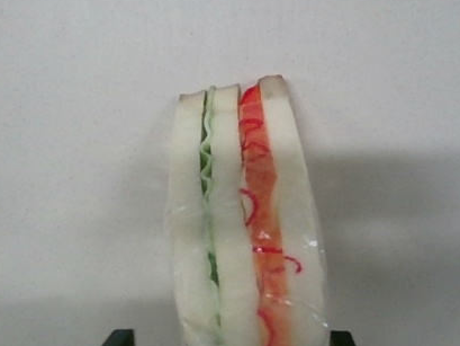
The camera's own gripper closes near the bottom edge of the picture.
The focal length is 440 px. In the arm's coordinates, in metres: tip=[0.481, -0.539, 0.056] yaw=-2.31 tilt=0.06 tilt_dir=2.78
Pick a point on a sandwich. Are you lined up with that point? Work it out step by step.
Sandwich: at (247, 301)
Spot straight below the gripper: (234, 345)
Error right in the image: about 0.006 m
Error up in the image: about 0.029 m
Image right, in the arm's axes = (cos(yaw), sin(yaw)) = (cos(-2.31), sin(-2.31)) = (-0.674, -0.739)
Image up, in the arm's axes = (-sin(yaw), cos(yaw)) = (0.739, -0.674)
Move = error right * image right + error up * image up = 0.006 * (-0.674, -0.739) + 0.029 * (0.739, -0.674) = (0.017, -0.024) m
Target = tip + move = (0.481, -0.539) + (0.017, -0.024) = (0.498, -0.563) m
Length of the move = sqrt(0.017^2 + (-0.024)^2) = 0.029 m
Lined up (within 0.02 m)? 0.029 >= 0.02, so no
